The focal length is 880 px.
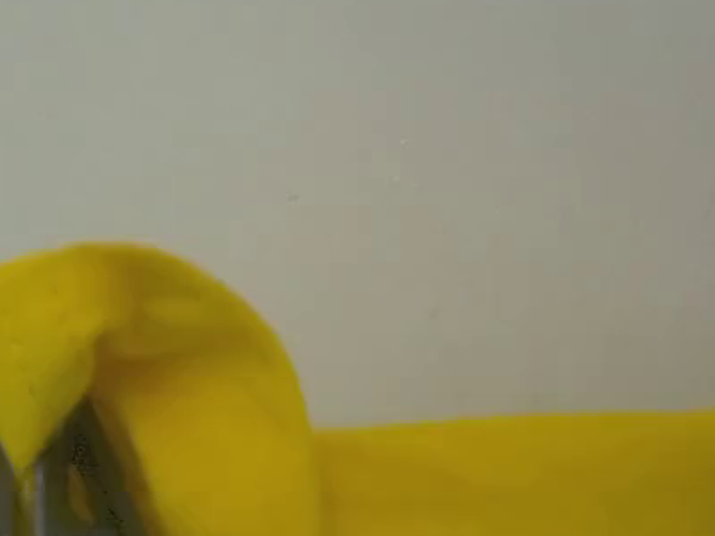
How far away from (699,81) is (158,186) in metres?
0.130

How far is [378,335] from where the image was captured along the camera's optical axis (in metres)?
0.242

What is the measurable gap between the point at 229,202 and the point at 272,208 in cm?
1.1

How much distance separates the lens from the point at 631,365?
0.262 meters

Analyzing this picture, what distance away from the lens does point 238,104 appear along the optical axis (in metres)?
0.217

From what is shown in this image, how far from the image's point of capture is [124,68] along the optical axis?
0.207m

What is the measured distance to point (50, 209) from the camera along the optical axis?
0.212 meters

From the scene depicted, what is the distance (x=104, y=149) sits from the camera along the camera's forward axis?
0.692 feet

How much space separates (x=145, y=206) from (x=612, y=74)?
11.4 centimetres

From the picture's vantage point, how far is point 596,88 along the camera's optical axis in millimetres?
239

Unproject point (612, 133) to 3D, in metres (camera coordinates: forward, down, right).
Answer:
(0.243, -0.032, 0.058)

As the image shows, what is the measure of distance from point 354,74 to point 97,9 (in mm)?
63

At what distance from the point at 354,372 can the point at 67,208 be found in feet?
0.284

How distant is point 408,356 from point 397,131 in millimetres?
59

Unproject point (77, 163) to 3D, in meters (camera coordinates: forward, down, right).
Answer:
(0.210, -0.026, -0.066)

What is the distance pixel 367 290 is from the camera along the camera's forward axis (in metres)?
0.238

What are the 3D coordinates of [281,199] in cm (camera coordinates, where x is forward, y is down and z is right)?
(22.6, -1.7, -1.8)

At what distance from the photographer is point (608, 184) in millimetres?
246
